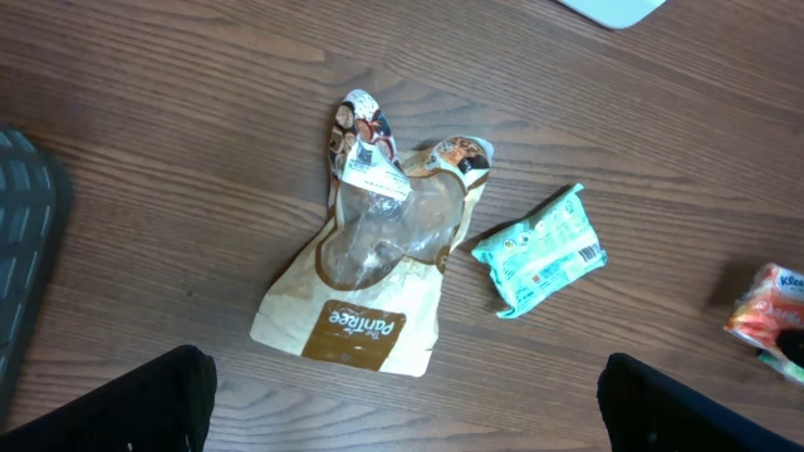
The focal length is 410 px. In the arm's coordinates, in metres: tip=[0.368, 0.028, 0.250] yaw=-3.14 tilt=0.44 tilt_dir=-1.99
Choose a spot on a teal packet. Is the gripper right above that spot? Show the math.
Teal packet: at (543, 251)
Where the gripper would land: (347, 255)
Gap right in the picture ≈ 0.168 m
Gap up in the picture ≈ 0.000 m
Picture right, in the arm's axes = (cos(yaw), sin(yaw)) = (cos(-3.14), sin(-3.14)) = (-1.000, -0.002)
Picture up, in the arm's axes = (-sin(yaw), cos(yaw)) = (0.002, -1.000)
Move = gap right × picture right + gap up × picture up = 0.168 × (-1.000, -0.002) + 0.000 × (0.002, -1.000) = (-0.168, 0.000) m
New position = tip + move = (0.368, 0.028) + (-0.168, 0.000) = (0.200, 0.028) m
Distance to move = √((-0.168)² + 0.000²) = 0.168 m
Lined up (within 0.02 m)? 0.168 ≥ 0.02, so no
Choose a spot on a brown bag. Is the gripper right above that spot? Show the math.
Brown bag: at (349, 303)
Where the gripper would land: (347, 255)
Gap right in the picture ≈ 0.002 m
Gap up in the picture ≈ -0.036 m
Picture right, in the arm's axes = (cos(yaw), sin(yaw)) = (cos(-3.14), sin(-3.14)) = (-1.000, -0.002)
Picture up, in the arm's axes = (-sin(yaw), cos(yaw)) = (0.002, -1.000)
Move = gap right × picture right + gap up × picture up = 0.002 × (-1.000, -0.002) + (-0.036) × (0.002, -1.000) = (-0.002, 0.036) m
New position = tip + move = (0.368, 0.028) + (-0.002, 0.036) = (0.366, 0.064) m
Distance to move = √((-0.002)² + 0.036²) = 0.036 m
Lined up (within 0.02 m)? 0.036 ≥ 0.02, so no
